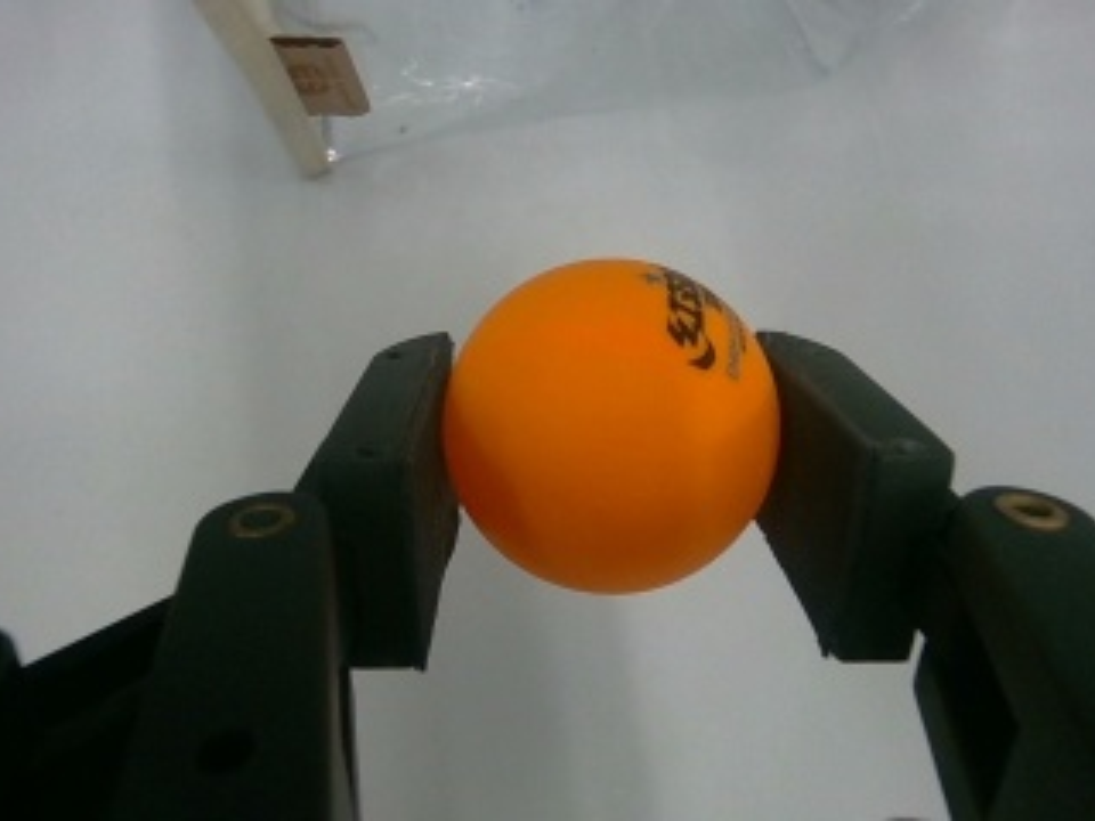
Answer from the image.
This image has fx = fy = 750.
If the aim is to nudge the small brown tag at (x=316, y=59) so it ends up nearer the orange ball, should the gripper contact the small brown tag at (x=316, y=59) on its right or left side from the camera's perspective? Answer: left
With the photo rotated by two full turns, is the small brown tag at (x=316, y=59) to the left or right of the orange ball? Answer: left
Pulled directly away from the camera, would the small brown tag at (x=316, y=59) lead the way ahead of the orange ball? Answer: yes
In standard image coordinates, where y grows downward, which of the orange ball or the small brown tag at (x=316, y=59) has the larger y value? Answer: the orange ball
